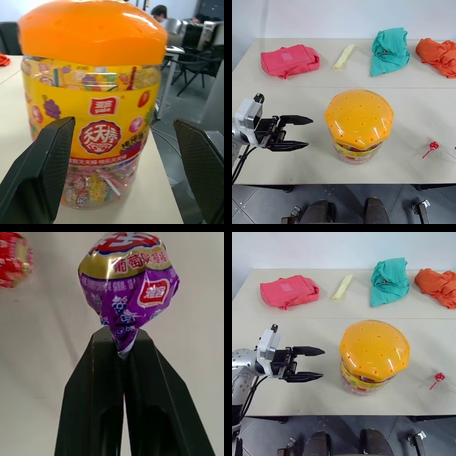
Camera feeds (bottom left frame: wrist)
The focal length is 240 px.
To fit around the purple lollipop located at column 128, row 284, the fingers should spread 28 mm.
